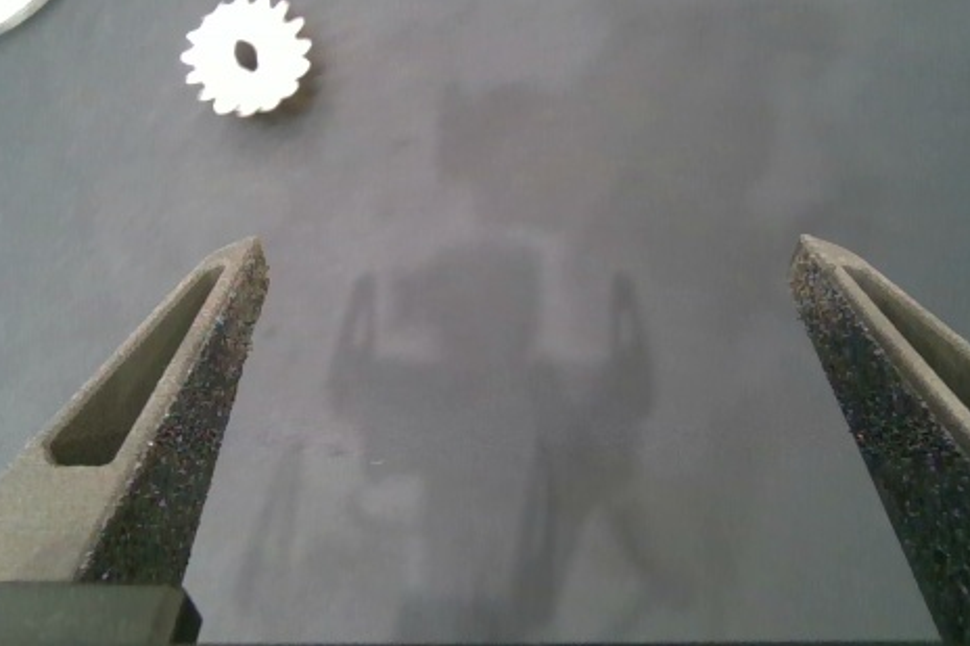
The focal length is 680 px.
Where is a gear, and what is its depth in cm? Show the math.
Pixel: (243, 57)
Opposite edges: (200, 97), (289, 21)
Span in pixels = sqrt((289 - 200)^2 + (97 - 21)^2) = 117 px
Physical span ≈ 4.3 cm
Depth = focal length * physical span / span in pixels = 680 * 4.3 / 117 = 25.0 cm
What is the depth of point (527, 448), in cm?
28.2
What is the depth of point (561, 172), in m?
0.273
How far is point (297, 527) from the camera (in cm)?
28.7
